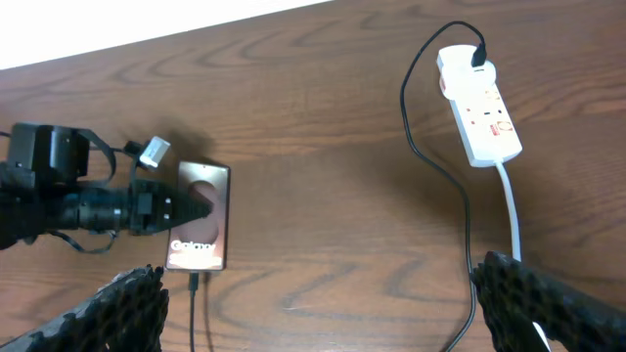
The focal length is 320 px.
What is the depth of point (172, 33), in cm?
70.3
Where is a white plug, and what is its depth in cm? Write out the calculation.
Location: (492, 145)
Edge pixels: (453, 112), (500, 96)
Size in pixels = sqrt((500 - 453)^2 + (112 - 96)^2) = 50 px
Real size ≈ 7.0 cm
Distance from the camera = focal length * real size / size in pixels = 320 * 7.0 / 50 = 44.8 cm
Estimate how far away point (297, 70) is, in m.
0.582
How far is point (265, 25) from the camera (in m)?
0.654
